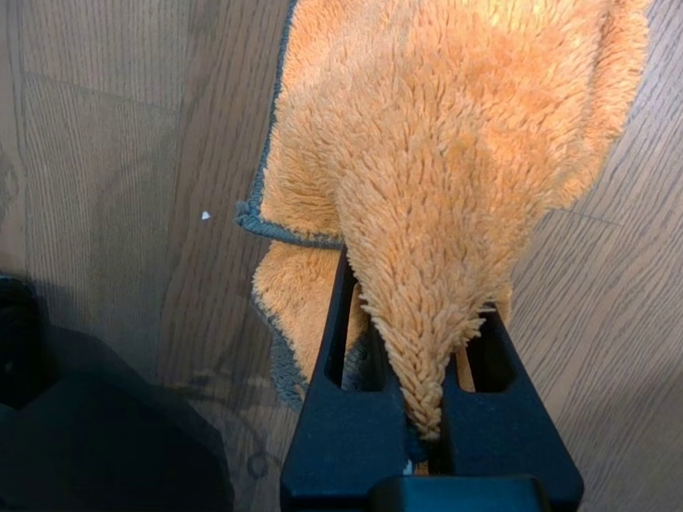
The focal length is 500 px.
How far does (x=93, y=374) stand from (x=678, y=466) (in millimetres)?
628

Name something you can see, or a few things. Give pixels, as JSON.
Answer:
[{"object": "cloth", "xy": [453, 129]}]

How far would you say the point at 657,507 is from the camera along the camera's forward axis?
53.9cm

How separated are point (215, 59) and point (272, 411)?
339mm

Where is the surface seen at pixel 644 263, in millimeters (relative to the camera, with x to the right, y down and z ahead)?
(266, 7, 419)

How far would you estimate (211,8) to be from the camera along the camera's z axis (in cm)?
36.2

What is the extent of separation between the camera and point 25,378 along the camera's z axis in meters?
0.463

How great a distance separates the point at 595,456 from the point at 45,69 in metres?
0.632

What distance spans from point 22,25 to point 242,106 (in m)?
0.175

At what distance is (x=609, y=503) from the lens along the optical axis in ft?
1.777

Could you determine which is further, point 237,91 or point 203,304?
point 203,304

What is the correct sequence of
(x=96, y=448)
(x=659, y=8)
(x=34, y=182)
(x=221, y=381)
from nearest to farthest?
1. (x=659, y=8)
2. (x=96, y=448)
3. (x=34, y=182)
4. (x=221, y=381)

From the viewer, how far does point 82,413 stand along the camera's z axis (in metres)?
0.402

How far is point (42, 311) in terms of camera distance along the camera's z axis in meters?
0.483

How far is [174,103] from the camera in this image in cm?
39.2

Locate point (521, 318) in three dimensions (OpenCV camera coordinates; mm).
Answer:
(166, 58, 449)

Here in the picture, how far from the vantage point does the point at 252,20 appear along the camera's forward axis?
36.3 cm

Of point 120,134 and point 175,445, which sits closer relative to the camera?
point 120,134
